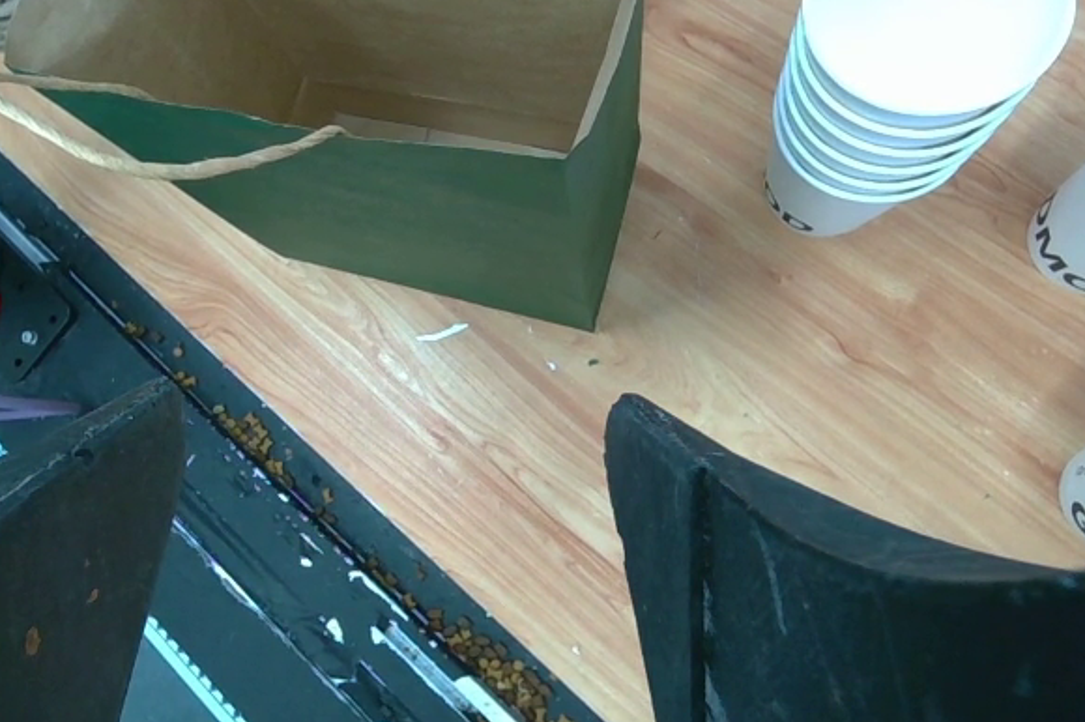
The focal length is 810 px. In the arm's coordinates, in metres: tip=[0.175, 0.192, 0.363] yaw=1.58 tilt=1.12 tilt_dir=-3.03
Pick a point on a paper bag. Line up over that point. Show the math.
Paper bag: at (347, 27)
Spot straight below the gripper: (544, 463)
Offset right in the picture ≈ -0.084 m
Offset up in the picture ≈ 0.223 m
Picture right, in the arm's axes = (cos(yaw), sin(yaw)) = (cos(1.58), sin(1.58)) = (-0.009, 1.000)
Picture up, in the arm's axes = (-sin(yaw), cos(yaw)) = (-1.000, -0.009)
Move = offset right × picture right + offset up × picture up = -0.084 × (-0.009, 1.000) + 0.223 × (-1.000, -0.009) = (-0.222, -0.086) m
New position = tip + move = (0.175, 0.192) + (-0.222, -0.086) = (-0.047, 0.106) m
Distance to move = √((-0.222)² + (-0.086)²) = 0.238 m
Already lined up (within 0.02 m)? 0.238 ≥ 0.02, so no
